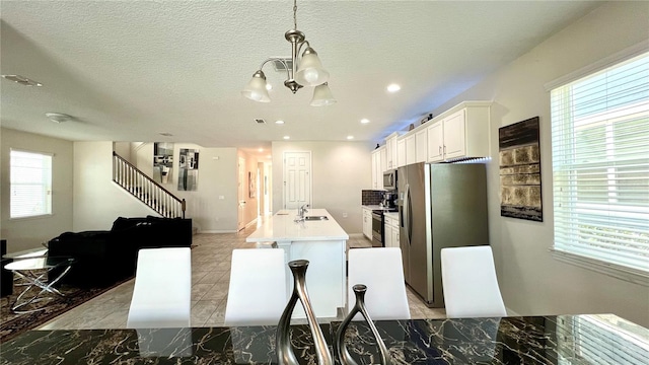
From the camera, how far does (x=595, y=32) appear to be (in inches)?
72.6

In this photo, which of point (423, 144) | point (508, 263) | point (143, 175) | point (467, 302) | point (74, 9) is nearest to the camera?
point (467, 302)

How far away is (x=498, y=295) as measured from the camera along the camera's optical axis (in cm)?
152

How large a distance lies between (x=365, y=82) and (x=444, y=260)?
225 cm

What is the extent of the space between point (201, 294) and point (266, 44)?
3.13 meters

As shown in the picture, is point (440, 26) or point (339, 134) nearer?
point (440, 26)

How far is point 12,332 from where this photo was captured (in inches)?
101

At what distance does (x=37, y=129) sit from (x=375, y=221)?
7321mm

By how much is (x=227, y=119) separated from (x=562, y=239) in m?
4.72

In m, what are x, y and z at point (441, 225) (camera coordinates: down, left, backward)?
(0.50, -1.36, -3.02)

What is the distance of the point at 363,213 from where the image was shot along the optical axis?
6781mm

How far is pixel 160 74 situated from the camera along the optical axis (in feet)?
9.22

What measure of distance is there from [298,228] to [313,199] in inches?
159

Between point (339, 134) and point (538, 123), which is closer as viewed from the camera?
point (538, 123)

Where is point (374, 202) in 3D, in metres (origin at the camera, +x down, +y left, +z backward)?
(0.53, -1.35, -7.02)

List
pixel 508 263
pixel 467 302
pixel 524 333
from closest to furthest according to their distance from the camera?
1. pixel 524 333
2. pixel 467 302
3. pixel 508 263

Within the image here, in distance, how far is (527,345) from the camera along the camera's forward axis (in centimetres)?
105

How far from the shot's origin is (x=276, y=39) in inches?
84.8

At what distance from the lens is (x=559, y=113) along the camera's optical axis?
2139 mm

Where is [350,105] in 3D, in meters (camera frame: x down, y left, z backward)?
(-1.16, -0.39, -3.95)

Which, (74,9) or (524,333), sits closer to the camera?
(524,333)

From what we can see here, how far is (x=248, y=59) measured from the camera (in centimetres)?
249

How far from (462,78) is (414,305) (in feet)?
8.86
